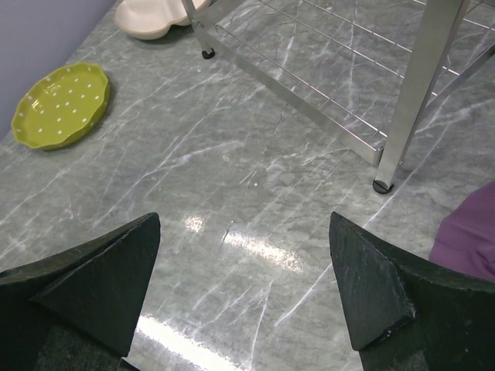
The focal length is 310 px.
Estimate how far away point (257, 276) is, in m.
0.356
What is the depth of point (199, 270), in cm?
37.5
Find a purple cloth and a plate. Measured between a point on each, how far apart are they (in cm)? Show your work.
Purple cloth: at (462, 249), depth ≈ 31.0 cm
Plate: at (66, 103), depth ≈ 56.5 cm
Difference across the image ≈ 60.7 cm
Depth difference = 56.5 − 31.0 = 25.5 cm
Straight-line distance = √(difference across the image² + depth difference²) = √(60.7² + 25.5²) = 65.8 cm
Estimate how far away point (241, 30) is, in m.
0.557
